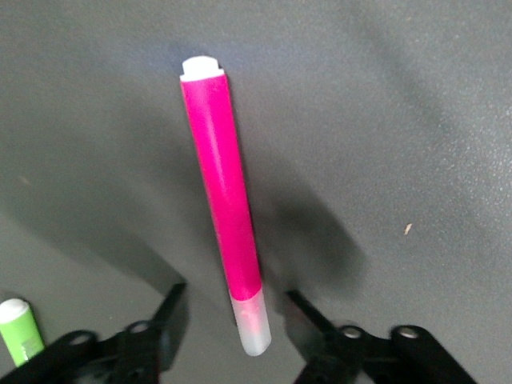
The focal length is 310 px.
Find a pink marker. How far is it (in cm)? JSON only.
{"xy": [205, 87], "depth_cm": 9.9}
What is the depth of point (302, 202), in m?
0.124
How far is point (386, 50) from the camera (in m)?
0.096
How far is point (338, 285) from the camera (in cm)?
13.9
